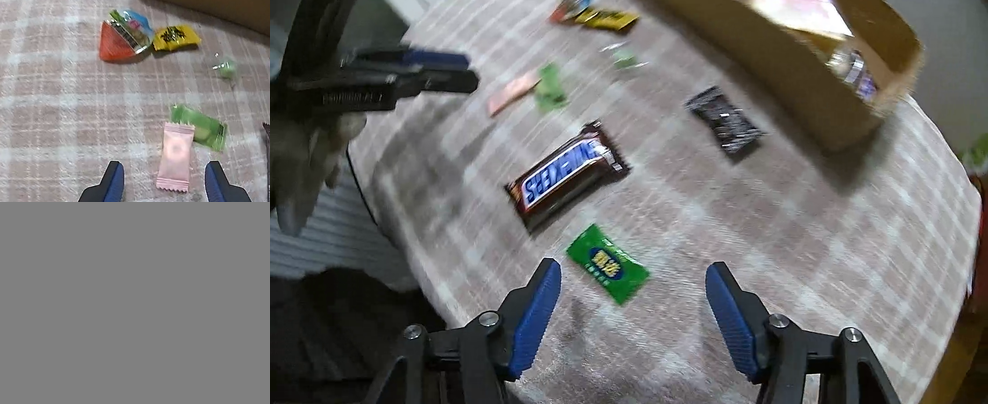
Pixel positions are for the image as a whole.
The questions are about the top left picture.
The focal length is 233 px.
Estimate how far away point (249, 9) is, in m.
0.209
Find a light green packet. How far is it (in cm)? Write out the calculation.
Location: (199, 126)
Opposite edges: (170, 112), (225, 140)
Size in pixels = sqrt((225 - 170)**2 + (140 - 112)**2) = 62 px
Physical size ~ 4.8 cm
Depth = focal length * physical size / size in pixels = 233 * 4.8 / 62 = 18.0 cm
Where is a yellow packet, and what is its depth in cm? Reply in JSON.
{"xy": [175, 37], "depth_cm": 19.4}
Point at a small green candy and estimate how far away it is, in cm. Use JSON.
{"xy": [226, 68], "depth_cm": 19.6}
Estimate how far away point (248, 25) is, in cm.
23.5
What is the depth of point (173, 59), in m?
0.196
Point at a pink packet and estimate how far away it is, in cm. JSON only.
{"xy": [175, 158], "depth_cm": 15.9}
